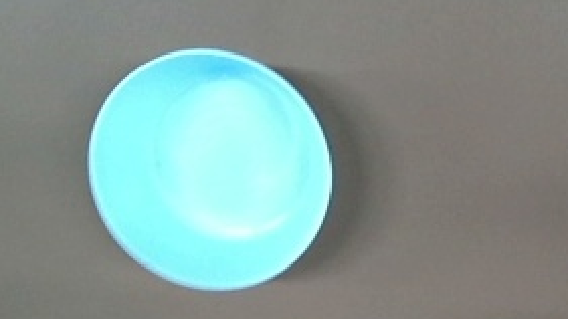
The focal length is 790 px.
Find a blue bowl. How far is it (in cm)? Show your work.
Position in the image: (207, 150)
Endpoints: (89, 170), (330, 170)
Apparent size = 330 - 89 = 241 px
True size: about 11.9 cm
Depth = focal length * true size / apparent size = 790 * 11.9 / 241 = 39.0 cm
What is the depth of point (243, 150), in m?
0.42
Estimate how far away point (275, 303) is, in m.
0.45
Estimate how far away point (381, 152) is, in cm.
41.8
